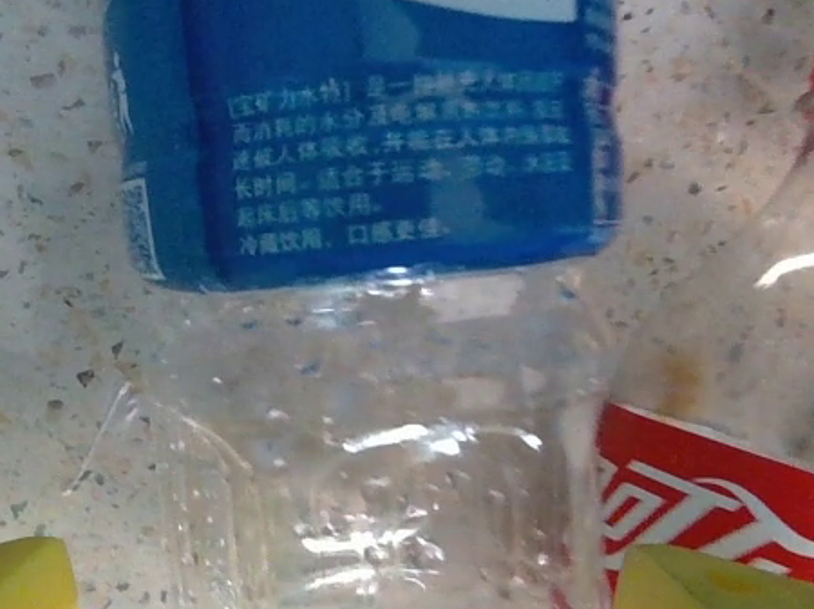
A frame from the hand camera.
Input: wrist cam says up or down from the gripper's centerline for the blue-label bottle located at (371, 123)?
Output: Up
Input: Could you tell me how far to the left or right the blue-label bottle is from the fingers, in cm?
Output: 0.2 centimeters right
